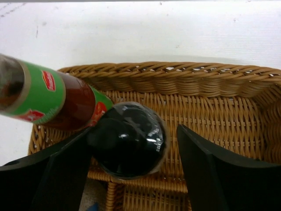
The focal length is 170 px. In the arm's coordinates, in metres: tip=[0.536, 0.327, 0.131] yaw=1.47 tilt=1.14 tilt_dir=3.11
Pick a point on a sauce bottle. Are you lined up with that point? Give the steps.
Sauce bottle: at (48, 99)
Where the gripper would land, going straight down: (135, 129)
Error right in the image ≈ -0.046 m
Error up in the image ≈ 0.014 m
Image right, in the arm's axes = (cos(yaw), sin(yaw)) = (cos(1.47), sin(1.47)) = (0.101, 0.995)
Image up, in the arm's axes = (-sin(yaw), cos(yaw)) = (-0.995, 0.101)
Move = error right × image right + error up × image up = -0.046 × (0.101, 0.995) + 0.014 × (-0.995, 0.101) = (-0.019, -0.044) m
Target = tip + move = (0.536, 0.327) + (-0.019, -0.044) = (0.517, 0.283) m
Length of the move = √((-0.019)² + (-0.044)²) = 0.048 m
Lined up (within 0.02 m)? 0.048 ≥ 0.02, so no
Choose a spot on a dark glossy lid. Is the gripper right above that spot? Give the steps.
Dark glossy lid: at (127, 138)
Where the gripper would land, going straight down: (135, 129)
Error right in the image ≈ 0.007 m (as if seen from straight overhead; perspective puts the point's pixel left of the landing spot)
Error up in the image ≈ -0.012 m
Image right, in the arm's axes = (cos(yaw), sin(yaw)) = (cos(1.47), sin(1.47)) = (0.101, 0.995)
Image up, in the arm's axes = (-sin(yaw), cos(yaw)) = (-0.995, 0.101)
Move = error right × image right + error up × image up = 0.007 × (0.101, 0.995) + (-0.012) × (-0.995, 0.101) = (0.013, 0.006) m
Target = tip + move = (0.536, 0.327) + (0.013, 0.006) = (0.549, 0.333) m
Length of the move = √(0.013² + 0.006²) = 0.014 m
Lined up (within 0.02 m)? 0.014 < 0.02, so yes
